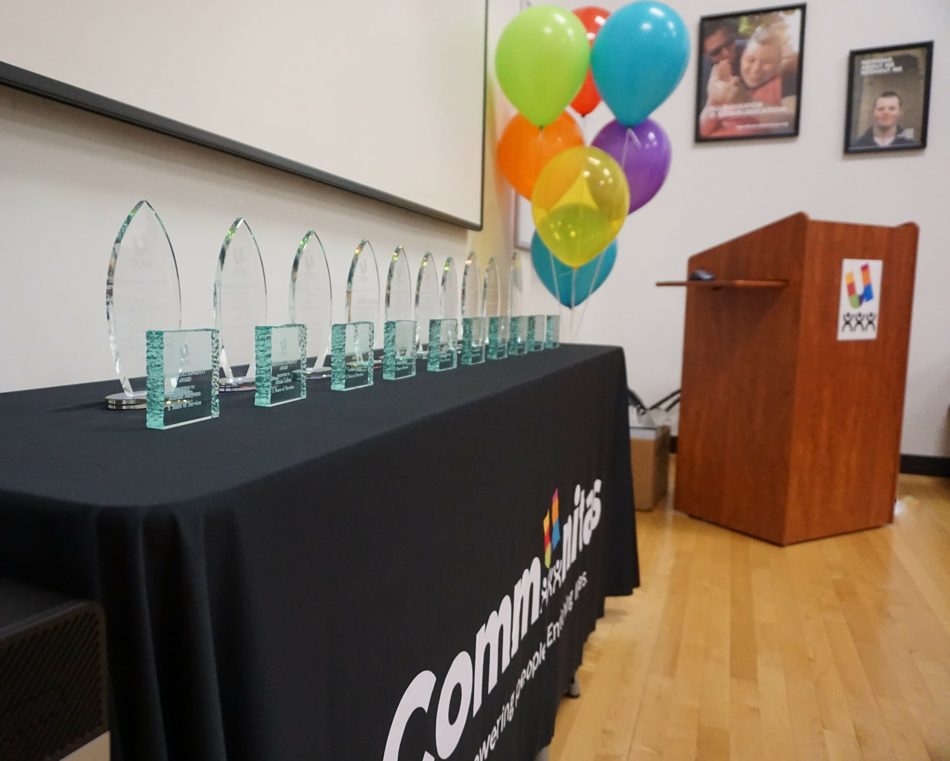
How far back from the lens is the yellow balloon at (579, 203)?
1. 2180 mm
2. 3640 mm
1
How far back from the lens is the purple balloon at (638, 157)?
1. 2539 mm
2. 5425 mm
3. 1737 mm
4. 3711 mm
1
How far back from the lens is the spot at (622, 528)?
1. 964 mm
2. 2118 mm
2
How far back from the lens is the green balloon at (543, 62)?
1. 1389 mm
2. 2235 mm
2
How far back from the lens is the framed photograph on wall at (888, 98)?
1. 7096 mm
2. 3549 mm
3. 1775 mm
2
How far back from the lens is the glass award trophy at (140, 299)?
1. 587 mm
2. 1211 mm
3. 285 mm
2
